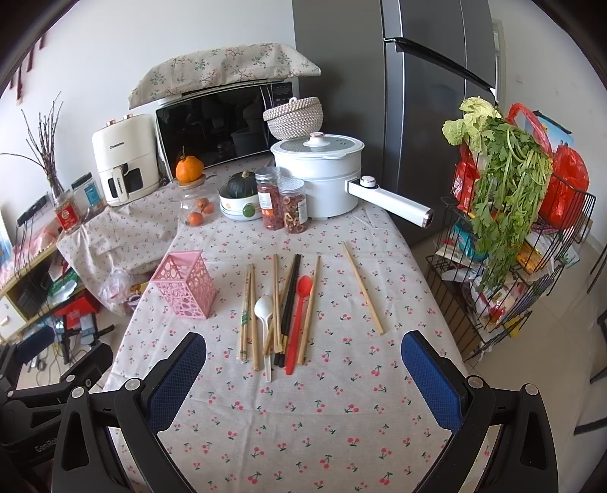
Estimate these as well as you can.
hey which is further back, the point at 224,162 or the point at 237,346 The point at 224,162 is further away.
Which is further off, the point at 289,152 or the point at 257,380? the point at 289,152
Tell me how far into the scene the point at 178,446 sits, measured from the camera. Maybe 21 centimeters.
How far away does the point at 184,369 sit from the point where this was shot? It's about 8 centimeters away.
